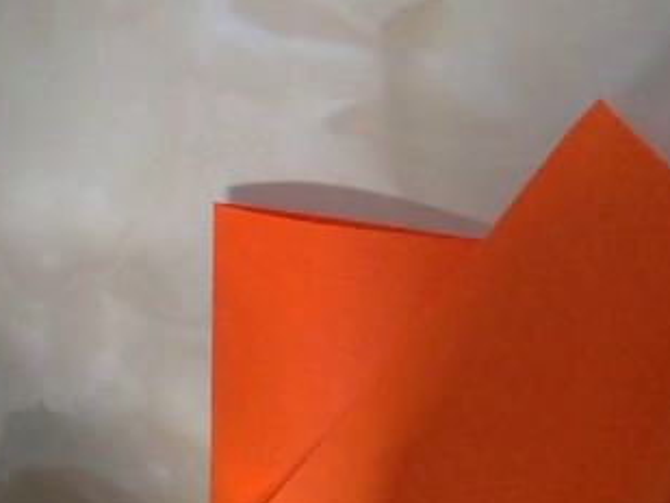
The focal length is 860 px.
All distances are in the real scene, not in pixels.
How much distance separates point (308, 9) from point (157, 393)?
61 mm

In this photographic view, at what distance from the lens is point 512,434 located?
89 mm

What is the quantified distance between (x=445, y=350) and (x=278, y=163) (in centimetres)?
3.3

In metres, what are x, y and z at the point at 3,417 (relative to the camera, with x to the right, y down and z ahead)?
(-0.060, 0.030, 0.152)

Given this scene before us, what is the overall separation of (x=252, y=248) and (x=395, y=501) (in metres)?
0.037

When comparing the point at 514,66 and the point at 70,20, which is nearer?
the point at 514,66

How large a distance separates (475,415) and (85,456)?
0.076m

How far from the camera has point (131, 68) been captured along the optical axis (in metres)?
0.122

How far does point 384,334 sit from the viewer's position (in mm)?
101

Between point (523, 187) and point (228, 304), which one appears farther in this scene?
point (228, 304)

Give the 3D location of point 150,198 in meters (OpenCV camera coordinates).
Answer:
(-0.027, -0.008, 0.123)

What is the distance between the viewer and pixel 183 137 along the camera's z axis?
11.8 cm

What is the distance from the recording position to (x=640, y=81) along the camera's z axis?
83 millimetres

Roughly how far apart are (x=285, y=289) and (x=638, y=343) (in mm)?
45

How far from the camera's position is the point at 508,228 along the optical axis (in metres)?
0.089

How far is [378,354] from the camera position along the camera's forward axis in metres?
0.102

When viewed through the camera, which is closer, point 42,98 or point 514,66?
point 514,66

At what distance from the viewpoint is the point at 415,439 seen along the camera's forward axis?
9.6 cm

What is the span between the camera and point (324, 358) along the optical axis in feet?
0.349

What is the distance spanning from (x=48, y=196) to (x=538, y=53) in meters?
0.083

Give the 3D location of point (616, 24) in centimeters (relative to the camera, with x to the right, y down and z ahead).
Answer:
(2.7, -2.2, 8.4)
